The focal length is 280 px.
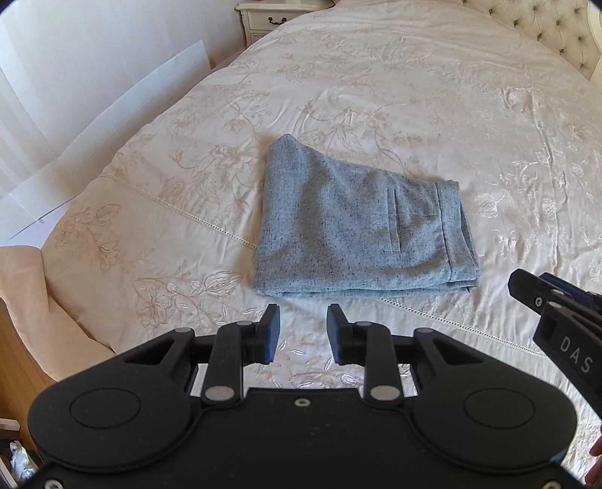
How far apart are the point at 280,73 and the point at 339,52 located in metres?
0.214

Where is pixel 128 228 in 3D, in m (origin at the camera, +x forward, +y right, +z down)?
(0.367, -0.266, -0.032)

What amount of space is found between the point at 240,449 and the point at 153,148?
539 millimetres

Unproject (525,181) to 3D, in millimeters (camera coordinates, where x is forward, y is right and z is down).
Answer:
(426, 438, -136)

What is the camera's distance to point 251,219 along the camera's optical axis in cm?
37.8

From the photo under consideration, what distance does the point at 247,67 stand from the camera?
2.010 feet

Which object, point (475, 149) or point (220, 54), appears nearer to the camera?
point (475, 149)

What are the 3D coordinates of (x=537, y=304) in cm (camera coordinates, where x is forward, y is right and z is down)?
(15.6, 17.3, 4.1)

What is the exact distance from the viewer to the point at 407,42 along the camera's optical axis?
0.724 meters

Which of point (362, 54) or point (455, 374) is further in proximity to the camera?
point (362, 54)

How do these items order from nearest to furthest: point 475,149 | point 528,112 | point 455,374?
point 455,374, point 475,149, point 528,112

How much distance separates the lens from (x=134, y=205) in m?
0.387

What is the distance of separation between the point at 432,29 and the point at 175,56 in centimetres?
122.8

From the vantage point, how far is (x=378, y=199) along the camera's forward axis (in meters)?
0.373

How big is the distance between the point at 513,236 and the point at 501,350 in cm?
19.1

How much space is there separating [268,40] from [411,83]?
1.578ft

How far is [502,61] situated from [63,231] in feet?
4.804

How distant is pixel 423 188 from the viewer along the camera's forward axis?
0.378 m

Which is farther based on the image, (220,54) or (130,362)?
(220,54)

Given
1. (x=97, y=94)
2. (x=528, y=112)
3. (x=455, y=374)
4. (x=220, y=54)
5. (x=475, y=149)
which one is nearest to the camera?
(x=455, y=374)

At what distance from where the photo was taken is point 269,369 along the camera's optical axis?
0.963 feet

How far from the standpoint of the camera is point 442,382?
61mm

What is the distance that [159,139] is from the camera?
1.512 ft
